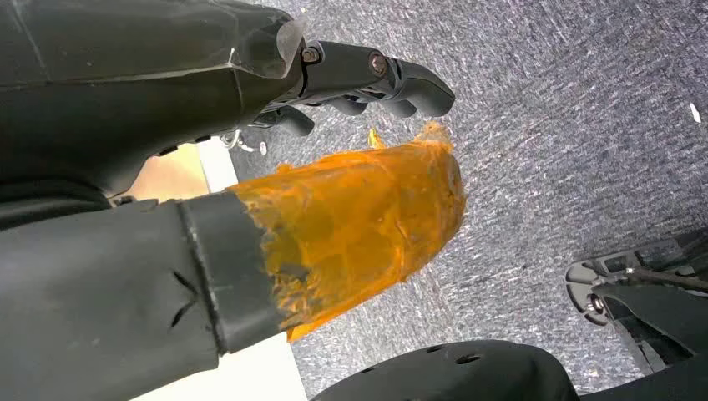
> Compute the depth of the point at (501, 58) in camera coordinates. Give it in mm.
roughly 545 mm
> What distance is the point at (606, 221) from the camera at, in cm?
roughly 48.2 cm
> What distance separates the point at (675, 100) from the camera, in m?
roughly 0.413 m
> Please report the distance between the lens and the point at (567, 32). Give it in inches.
roughly 18.8 in
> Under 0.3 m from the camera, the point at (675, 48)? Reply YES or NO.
NO
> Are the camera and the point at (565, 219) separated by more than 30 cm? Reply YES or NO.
YES
